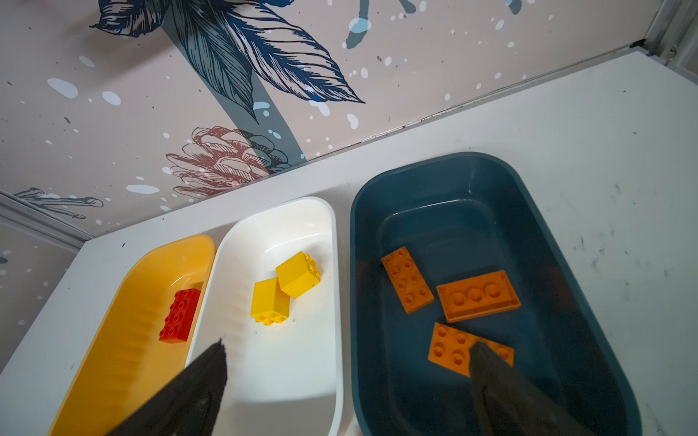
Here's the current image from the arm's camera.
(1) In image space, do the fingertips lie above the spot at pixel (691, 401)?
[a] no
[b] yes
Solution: b
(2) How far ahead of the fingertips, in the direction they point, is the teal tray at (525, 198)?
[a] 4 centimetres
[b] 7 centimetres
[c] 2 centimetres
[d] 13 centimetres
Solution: d
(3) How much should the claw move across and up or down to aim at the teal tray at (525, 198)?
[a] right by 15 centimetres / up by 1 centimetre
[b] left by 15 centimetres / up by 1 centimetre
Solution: a
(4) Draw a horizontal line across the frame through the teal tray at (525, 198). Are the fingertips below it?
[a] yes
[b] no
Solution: a
